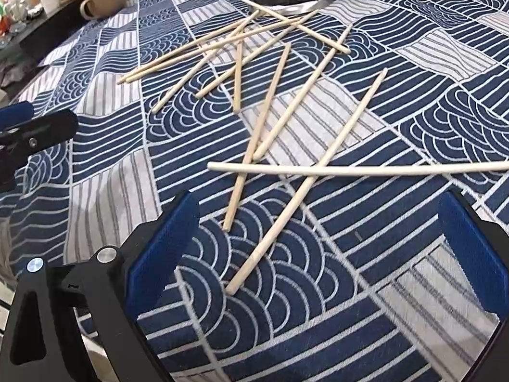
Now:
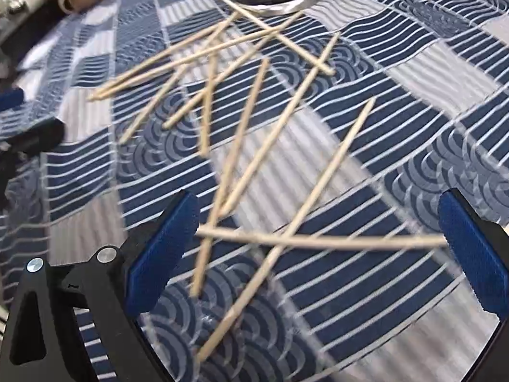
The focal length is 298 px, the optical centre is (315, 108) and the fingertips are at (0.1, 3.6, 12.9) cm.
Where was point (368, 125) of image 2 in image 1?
[383, 89]
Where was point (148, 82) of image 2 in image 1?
[176, 66]
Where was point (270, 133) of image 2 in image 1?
[296, 97]
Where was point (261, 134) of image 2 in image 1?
[288, 98]
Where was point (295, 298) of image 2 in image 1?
[326, 225]
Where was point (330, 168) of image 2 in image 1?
[351, 120]
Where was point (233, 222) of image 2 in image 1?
[267, 161]
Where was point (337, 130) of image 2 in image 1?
[356, 93]
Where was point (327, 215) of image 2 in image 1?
[352, 154]
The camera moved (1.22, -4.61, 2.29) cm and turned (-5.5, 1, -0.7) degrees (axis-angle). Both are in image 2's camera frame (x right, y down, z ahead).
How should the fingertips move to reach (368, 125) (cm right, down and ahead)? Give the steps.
Same point in image 1: (383, 89)
Lens distortion: small
With the camera's turn undone = (383, 89) rotated by (5.5, -1, 0.7) degrees = (379, 61)
Shift in y = 61 - 125 = -64 px
Pixels from centre = 61 - 108 = -47 px
Depth = (focal length * move down - pixels from centre * move ahead) / shift = (298 * (-4.61) - (-47) * 2.29) / (-64) = (-1373.78 - (-107.63)) / (-64) = -1266.15 / (-64) = 19.8 cm
Right of the camera = (x - centre x) * depth / focal length = (368 - 315) * 19.8 / 298 = 3.5 cm
Down from the camera = (y - centre y) * depth / focal length = (125 - 108) * 19.8 / 298 = 1.1 cm
Offset = (right, down, depth) - fingertips = (3.5, 1.1, 19.8) - (0.1, 3.6, 12.9) = (3.4, -2.5, 6.9) cm
If I closed now, would that point be between the fingertips? no
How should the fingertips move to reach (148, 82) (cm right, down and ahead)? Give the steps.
Same point in image 1: (176, 66)
Lens distortion: large, but it mostly cancels out here
With the camera's turn undone = (176, 66) rotated by (5.5, -1, 0.7) degrees = (168, 34)
Shift in y = 34 - 82 = -48 px
Pixels from centre = 34 - 108 = -74 px
Depth = (focal length * move down - pixels from centre * move ahead) / shift = (298 * (-4.61) - (-74) * 2.29) / (-48) = (-1373.78 - (-169.46)) / (-48) = -1204.32 / (-48) = 25.1 cm
Right of the camera ~ -16.0 cm
Down from the camera ~ -2.5 cm
Offset = (right, down, depth) - fingertips = (-16.0, -2.5, 25.1) - (0.1, 3.6, 12.9) = (-16.1, -6.1, 12.2) cm
If I closed now, would that point be between the fingertips? no
